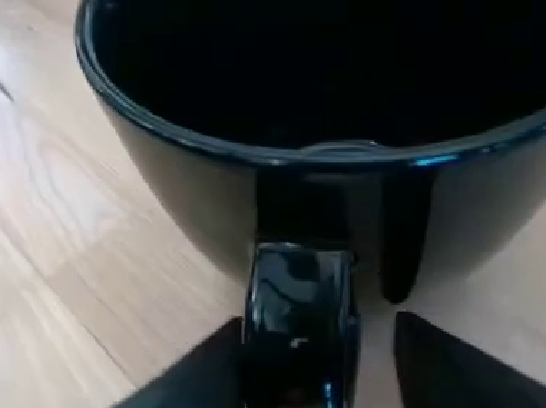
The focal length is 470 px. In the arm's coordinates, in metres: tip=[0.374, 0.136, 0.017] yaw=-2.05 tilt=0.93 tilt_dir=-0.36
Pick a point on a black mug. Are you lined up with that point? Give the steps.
Black mug: pixel (351, 130)
Spot straight below the gripper: (321, 336)
Error right in the image ≈ 0.014 m
Error up in the image ≈ 0.088 m
Image right, in the arm's axes = (cos(yaw), sin(yaw)) = (cos(-2.05), sin(-2.05)) = (-0.461, -0.887)
Image up, in the arm's axes = (-sin(yaw), cos(yaw)) = (0.887, -0.461)
Move = error right * image right + error up * image up = 0.014 * (-0.461, -0.887) + 0.088 * (0.887, -0.461) = (0.072, -0.053) m
Target = tip + move = (0.374, 0.136) + (0.072, -0.053) = (0.446, 0.083) m
Length of the move = sqrt(0.072^2 + (-0.053)^2) = 0.089 m
Lined up (within 0.02 m)? 0.089 >= 0.02, so no
